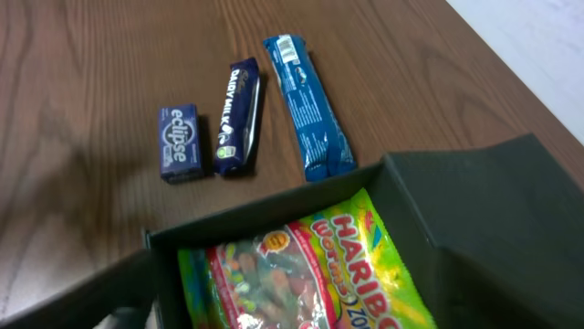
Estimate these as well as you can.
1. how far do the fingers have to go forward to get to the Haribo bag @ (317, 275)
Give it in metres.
I'd say 0.105 metres.
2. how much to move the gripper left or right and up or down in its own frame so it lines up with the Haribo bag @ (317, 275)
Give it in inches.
It's 0.8 inches to the right and 4.2 inches down.
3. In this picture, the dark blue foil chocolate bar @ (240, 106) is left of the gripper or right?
Confirmed: left.
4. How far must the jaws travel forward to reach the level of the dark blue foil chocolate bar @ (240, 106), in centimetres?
Around 23.4 centimetres to go.
